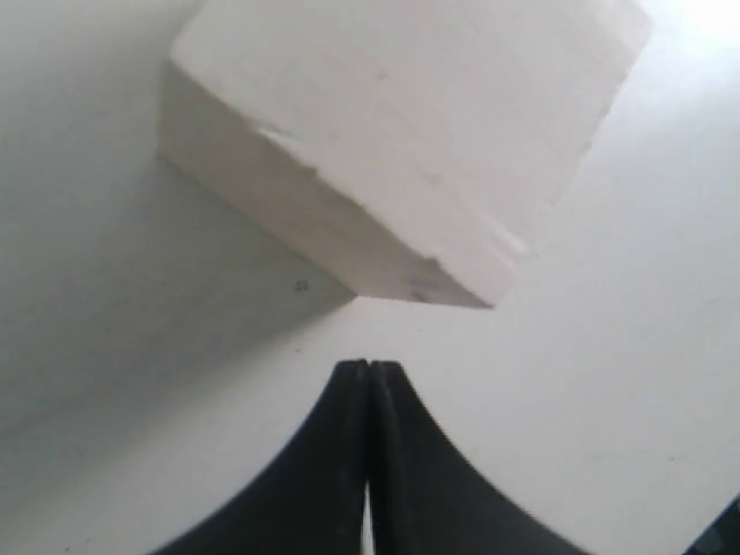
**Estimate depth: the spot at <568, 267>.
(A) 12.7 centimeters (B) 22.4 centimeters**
B

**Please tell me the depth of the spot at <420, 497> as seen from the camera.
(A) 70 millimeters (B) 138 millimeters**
A

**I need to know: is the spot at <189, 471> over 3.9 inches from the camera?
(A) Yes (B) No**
A

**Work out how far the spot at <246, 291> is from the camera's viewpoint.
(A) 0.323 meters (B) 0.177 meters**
B

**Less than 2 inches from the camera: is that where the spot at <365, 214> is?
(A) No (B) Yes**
A

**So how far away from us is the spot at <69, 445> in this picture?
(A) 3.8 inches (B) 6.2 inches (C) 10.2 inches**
B

